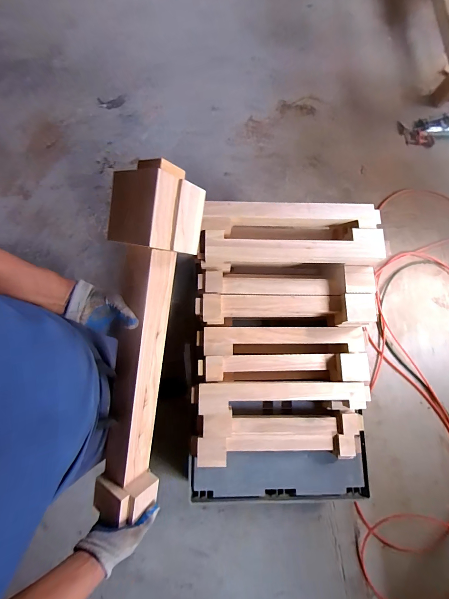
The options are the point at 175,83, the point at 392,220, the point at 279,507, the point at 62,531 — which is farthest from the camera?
the point at 175,83

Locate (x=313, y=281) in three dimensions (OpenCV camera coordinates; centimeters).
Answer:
(36.1, -7.4, 107.7)

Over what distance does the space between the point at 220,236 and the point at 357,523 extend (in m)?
1.41

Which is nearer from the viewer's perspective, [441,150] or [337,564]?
[337,564]

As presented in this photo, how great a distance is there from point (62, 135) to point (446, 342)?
2505 mm

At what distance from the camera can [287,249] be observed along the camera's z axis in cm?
96.4

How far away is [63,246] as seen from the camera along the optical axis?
1.46 m

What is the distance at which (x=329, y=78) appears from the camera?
1.79 metres

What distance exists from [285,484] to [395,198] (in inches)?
65.37

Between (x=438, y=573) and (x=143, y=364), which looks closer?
(x=143, y=364)

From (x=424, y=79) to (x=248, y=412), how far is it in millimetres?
2385

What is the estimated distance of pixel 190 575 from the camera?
1.13 meters

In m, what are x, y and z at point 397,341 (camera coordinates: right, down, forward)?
(0.904, 0.218, 1.393)

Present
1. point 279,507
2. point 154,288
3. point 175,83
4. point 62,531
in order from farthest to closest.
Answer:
1. point 175,83
2. point 279,507
3. point 62,531
4. point 154,288

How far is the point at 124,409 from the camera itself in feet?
1.80

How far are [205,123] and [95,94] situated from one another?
72.6 cm

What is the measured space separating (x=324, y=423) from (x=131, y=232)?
1121mm

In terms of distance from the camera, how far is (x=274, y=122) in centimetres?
171.0

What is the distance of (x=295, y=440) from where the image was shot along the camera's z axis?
3.642 ft

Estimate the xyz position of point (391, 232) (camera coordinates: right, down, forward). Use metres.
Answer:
(0.965, -0.386, 1.538)

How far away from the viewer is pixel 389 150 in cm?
166.6

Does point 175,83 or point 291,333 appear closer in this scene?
point 291,333

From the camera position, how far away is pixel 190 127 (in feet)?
5.55
